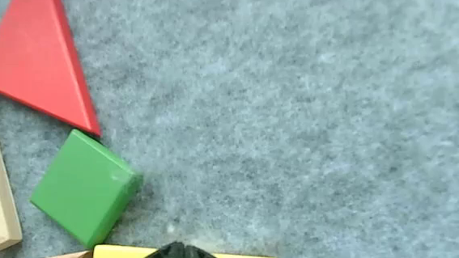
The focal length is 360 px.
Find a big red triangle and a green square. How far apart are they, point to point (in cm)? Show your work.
Big red triangle: pixel (30, 65), depth ≈ 15.7 cm
Green square: pixel (87, 187), depth ≈ 14.2 cm
Offset in the image plane ≈ 6.0 cm
Depth offset = 15.7 - 14.2 = 1.5 cm
Straight-line distance = sqrt(offset in the image plane^2 + depth offset^2) = sqrt(6.0^2 + 1.5^2) = 6.2 cm
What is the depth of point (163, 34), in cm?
15.6
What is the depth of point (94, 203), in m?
0.140
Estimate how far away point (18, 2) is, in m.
0.165
